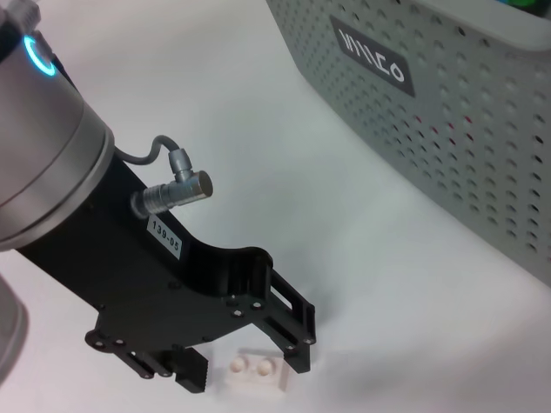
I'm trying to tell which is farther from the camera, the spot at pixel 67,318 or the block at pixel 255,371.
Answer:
The spot at pixel 67,318.
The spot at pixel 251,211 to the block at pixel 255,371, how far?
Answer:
4.3 inches.
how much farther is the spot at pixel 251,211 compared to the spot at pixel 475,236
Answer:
2.7 inches.
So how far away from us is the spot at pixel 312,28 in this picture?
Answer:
11.0 inches.
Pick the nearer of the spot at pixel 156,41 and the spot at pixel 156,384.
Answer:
The spot at pixel 156,384.
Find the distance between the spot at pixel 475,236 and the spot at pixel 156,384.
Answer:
7.6 inches.
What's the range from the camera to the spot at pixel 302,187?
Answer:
13.4 inches.
